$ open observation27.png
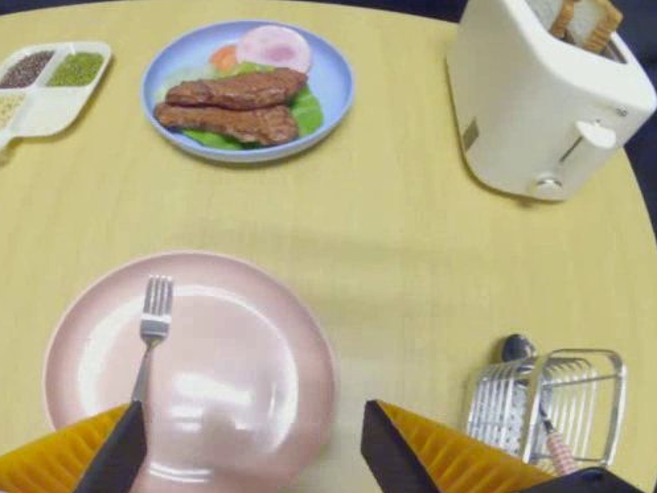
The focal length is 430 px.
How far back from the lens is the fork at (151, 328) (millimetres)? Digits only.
282

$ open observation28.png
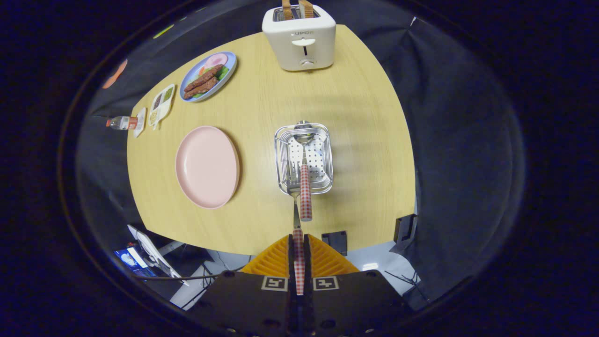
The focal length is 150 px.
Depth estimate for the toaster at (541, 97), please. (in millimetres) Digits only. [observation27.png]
264

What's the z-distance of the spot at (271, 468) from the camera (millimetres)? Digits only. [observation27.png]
249

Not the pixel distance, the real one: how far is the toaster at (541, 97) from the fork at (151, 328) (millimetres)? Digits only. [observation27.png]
342

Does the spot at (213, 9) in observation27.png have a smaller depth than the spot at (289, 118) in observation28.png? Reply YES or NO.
NO

